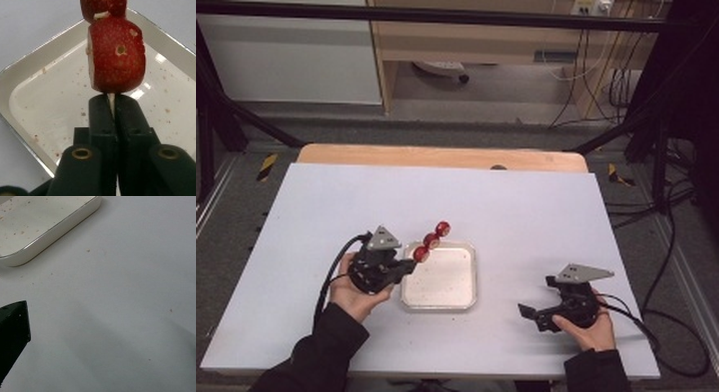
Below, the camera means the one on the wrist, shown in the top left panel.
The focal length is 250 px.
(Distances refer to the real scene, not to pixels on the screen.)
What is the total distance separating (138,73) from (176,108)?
0.380ft

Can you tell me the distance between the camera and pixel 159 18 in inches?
9.98

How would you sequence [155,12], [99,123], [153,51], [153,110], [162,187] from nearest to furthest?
[162,187], [99,123], [153,110], [153,51], [155,12]

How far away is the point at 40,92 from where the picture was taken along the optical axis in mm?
189

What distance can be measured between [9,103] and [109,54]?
11.7 centimetres

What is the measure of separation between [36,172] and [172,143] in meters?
0.100

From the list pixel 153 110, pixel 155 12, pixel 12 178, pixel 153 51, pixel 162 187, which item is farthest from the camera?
pixel 155 12

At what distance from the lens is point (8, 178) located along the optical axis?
158 millimetres

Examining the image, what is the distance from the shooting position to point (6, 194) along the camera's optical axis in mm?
58

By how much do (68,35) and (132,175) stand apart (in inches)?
6.04

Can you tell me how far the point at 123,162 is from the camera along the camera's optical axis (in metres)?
0.080

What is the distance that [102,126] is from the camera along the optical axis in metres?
0.083

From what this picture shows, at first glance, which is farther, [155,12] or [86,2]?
[155,12]

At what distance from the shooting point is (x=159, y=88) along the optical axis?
0.676ft

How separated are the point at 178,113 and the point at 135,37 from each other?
0.120 metres

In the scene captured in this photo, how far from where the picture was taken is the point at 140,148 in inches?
3.03

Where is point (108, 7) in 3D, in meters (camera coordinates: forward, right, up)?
(0.096, 0.004, 0.036)

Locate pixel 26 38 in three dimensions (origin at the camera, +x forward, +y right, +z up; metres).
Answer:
(0.217, -0.064, 0.053)

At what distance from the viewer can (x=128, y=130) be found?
0.262ft

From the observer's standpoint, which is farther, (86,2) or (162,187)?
(86,2)

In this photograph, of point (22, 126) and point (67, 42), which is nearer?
point (22, 126)

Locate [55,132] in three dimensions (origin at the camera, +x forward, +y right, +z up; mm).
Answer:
(175, -31, -25)

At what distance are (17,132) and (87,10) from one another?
3.80 inches
